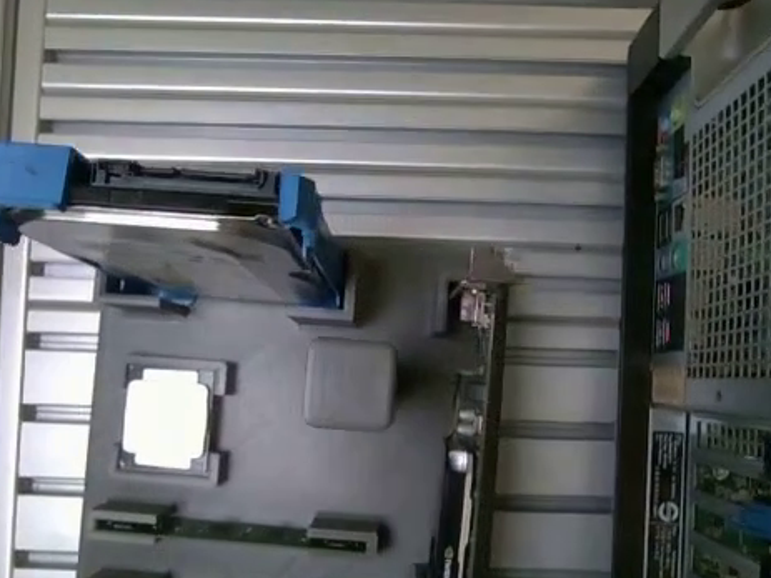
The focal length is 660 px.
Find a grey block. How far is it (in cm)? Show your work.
Pixel: (352, 373)
Edge pixels: (347, 428), (353, 340)
Size in the image = √((353 - 347)² + (428 - 340)²) = 88 px
Physical size ≈ 2.8 cm
Depth = focal length × physical size / size in the image = 660 × 2.8 / 88 = 21.0 cm
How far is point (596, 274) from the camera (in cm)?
34.8
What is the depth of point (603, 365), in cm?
34.6
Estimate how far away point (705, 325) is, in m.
0.277
